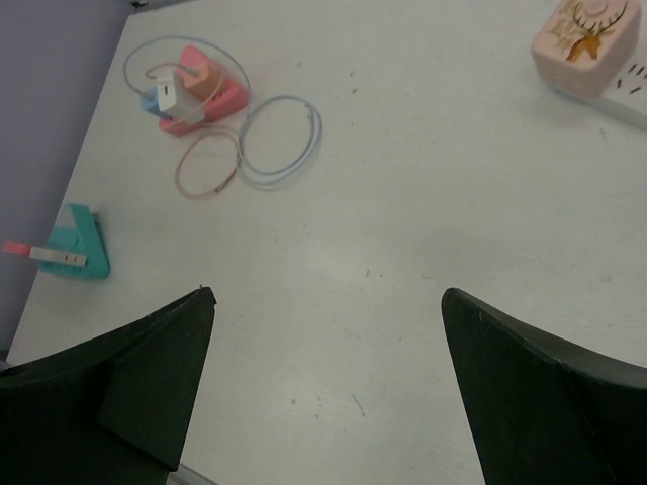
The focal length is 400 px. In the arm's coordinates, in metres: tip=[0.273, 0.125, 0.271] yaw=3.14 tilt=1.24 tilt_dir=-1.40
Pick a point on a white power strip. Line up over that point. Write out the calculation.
White power strip: at (632, 95)
Spot straight below the gripper: (458, 346)
Offset right in the image ≈ 0.168 m
Offset up in the image ≈ 0.192 m
Image right, in the arm's axes = (cos(yaw), sin(yaw)) = (cos(3.14), sin(3.14)) = (-1.000, 0.002)
Image up, in the arm's axes = (-sin(yaw), cos(yaw)) = (-0.002, -1.000)
Move = offset right × image right + offset up × image up = 0.168 × (-1.000, 0.002) + 0.192 × (-0.002, -1.000) = (-0.168, -0.192) m
Target = tip + move = (0.273, 0.125) + (-0.168, -0.192) = (0.105, -0.067) m
Distance to move = √((-0.168)² + (-0.192)²) = 0.255 m
Lined up before the move (within 0.02 m)? 0.255 ≥ 0.02, so no
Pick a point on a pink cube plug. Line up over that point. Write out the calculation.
Pink cube plug: at (586, 41)
Spot straight below the gripper: (458, 346)
Offset right in the image ≈ 0.135 m
Offset up in the image ≈ 0.211 m
Image right, in the arm's axes = (cos(yaw), sin(yaw)) = (cos(3.14), sin(3.14)) = (-1.000, 0.002)
Image up, in the arm's axes = (-sin(yaw), cos(yaw)) = (-0.002, -1.000)
Move = offset right × image right + offset up × image up = 0.135 × (-1.000, 0.002) + 0.211 × (-0.002, -1.000) = (-0.135, -0.211) m
Target = tip + move = (0.273, 0.125) + (-0.135, -0.211) = (0.138, -0.086) m
Distance to move = √((-0.135)² + (-0.211)²) = 0.250 m
Lined up before the move (within 0.02 m)? 0.250 ≥ 0.02, so no
